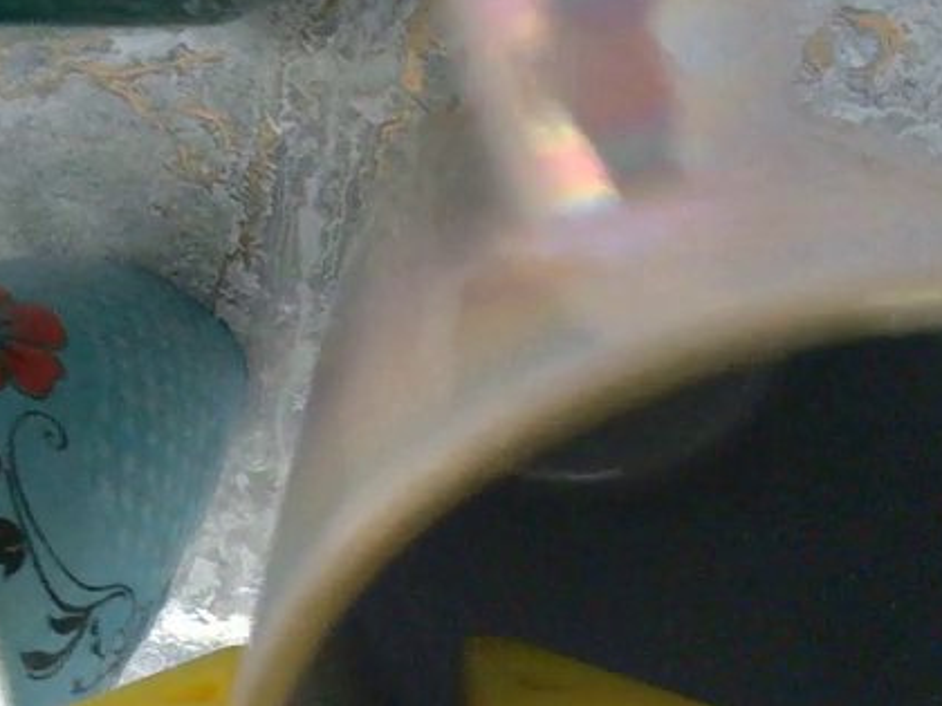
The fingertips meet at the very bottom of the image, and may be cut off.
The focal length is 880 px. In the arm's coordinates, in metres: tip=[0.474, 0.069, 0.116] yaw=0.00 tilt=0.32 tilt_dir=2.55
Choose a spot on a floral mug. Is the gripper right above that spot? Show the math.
Floral mug: at (88, 417)
Where the gripper would land: (490, 400)
Error right in the image ≈ -0.049 m
Error up in the image ≈ 0.018 m
Image right, in the arm's axes = (cos(yaw), sin(yaw)) = (cos(0.00), sin(0.00)) = (1.000, 0.000)
Image up, in the arm's axes = (-sin(yaw), cos(yaw)) = (0.000, 1.000)
Move = error right × image right + error up × image up = -0.049 × (1.000, 0.000) + 0.018 × (0.000, 1.000) = (-0.049, 0.018) m
New position = tip + move = (0.474, 0.069) + (-0.049, 0.018) = (0.425, 0.087) m
Distance to move = √((-0.049)² + 0.018²) = 0.052 m
Lined up (within 0.02 m)? 0.052 ≥ 0.02, so no
